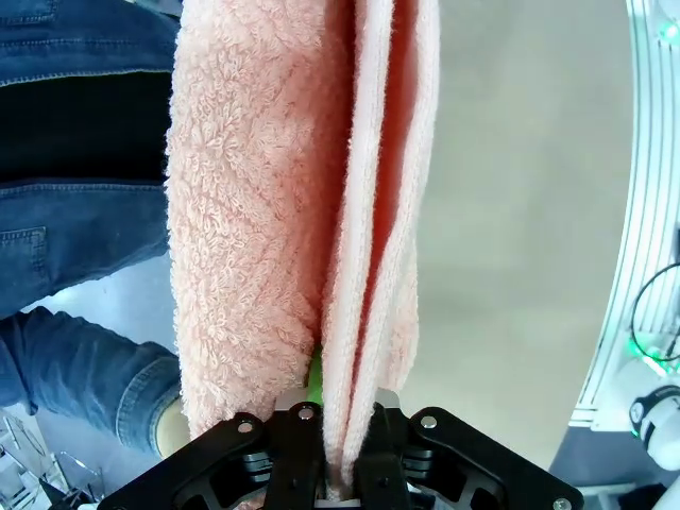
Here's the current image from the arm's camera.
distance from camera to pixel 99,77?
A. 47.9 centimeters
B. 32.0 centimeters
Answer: B
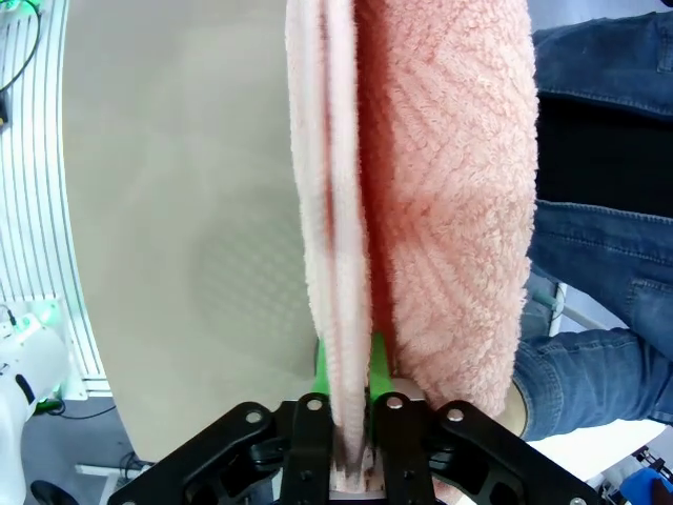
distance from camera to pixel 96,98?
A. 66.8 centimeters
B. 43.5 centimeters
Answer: B
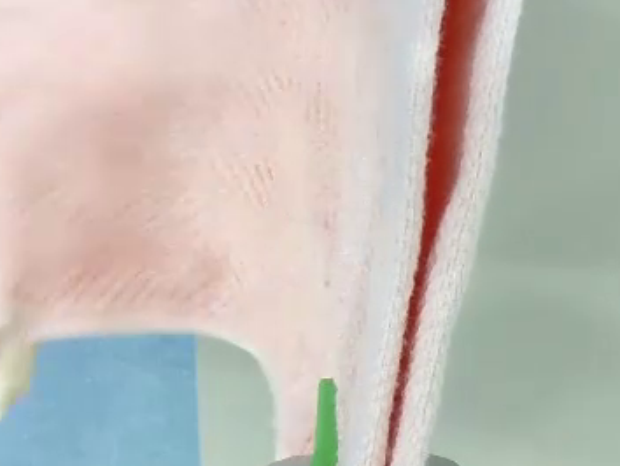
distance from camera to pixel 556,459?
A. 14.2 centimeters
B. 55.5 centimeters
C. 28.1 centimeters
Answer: B
